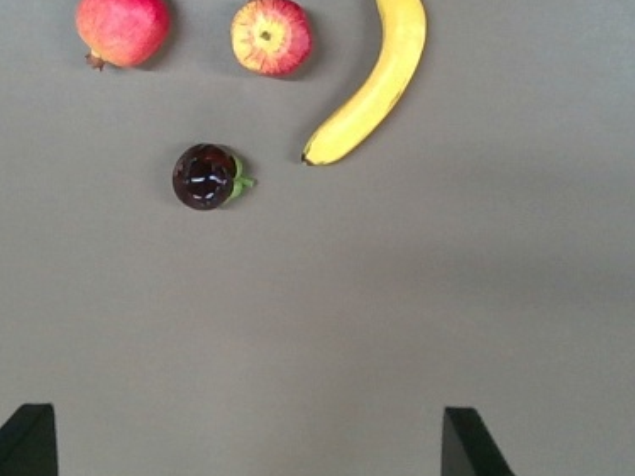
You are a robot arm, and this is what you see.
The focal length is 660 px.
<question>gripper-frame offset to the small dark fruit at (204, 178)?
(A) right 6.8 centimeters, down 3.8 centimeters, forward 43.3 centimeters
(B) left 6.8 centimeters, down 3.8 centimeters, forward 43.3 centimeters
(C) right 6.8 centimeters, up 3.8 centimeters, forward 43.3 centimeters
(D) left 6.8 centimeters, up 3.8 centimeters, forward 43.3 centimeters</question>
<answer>(D) left 6.8 centimeters, up 3.8 centimeters, forward 43.3 centimeters</answer>
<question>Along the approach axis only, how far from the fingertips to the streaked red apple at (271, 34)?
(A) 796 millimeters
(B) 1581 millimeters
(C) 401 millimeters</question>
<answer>(C) 401 millimeters</answer>
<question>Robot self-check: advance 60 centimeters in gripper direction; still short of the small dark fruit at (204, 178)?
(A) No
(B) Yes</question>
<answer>(A) No</answer>
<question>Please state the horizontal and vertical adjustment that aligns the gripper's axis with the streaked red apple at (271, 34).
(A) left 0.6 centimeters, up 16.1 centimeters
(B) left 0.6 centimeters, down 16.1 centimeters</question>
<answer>(A) left 0.6 centimeters, up 16.1 centimeters</answer>
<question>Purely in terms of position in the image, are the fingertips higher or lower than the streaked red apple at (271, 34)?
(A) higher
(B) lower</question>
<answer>(B) lower</answer>
